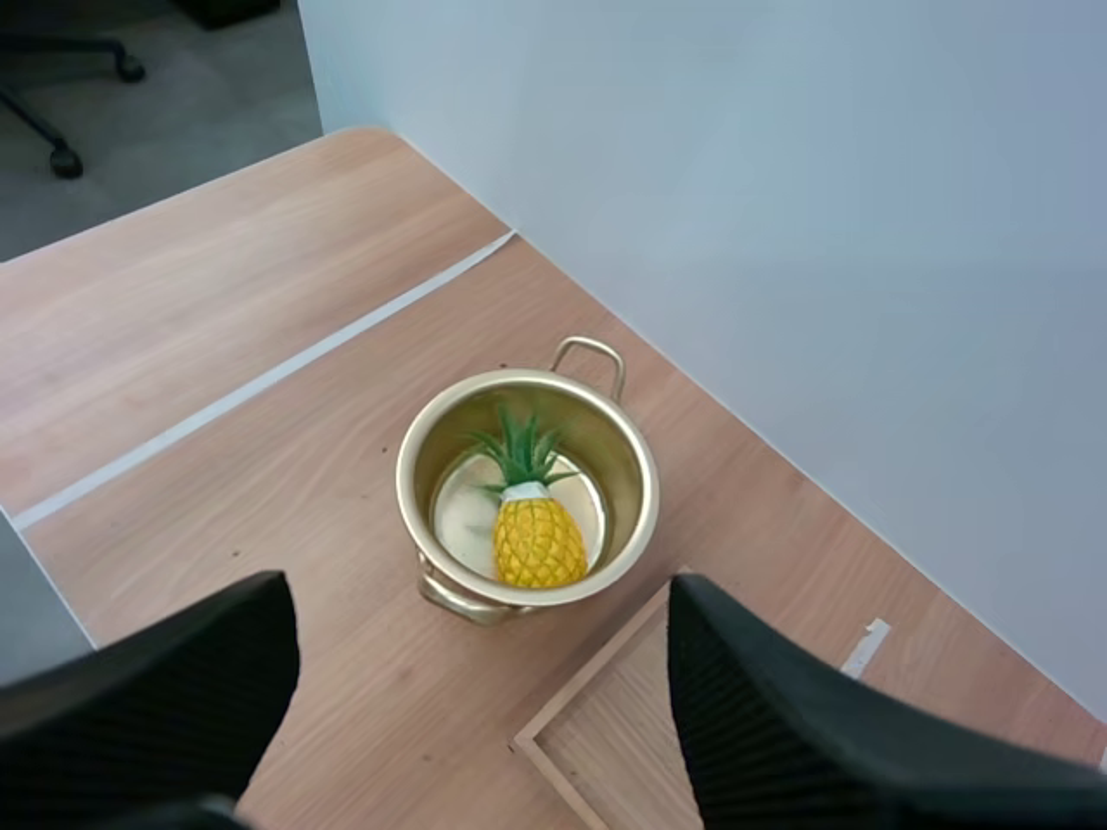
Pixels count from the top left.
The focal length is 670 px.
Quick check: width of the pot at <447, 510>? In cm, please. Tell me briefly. About 16.3 centimeters, judging by the image.
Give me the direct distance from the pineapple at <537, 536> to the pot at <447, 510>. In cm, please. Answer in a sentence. My estimate is 8.4 centimeters.
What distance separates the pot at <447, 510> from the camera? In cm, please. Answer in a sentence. The pot at <447, 510> sits about 46.8 centimeters away.
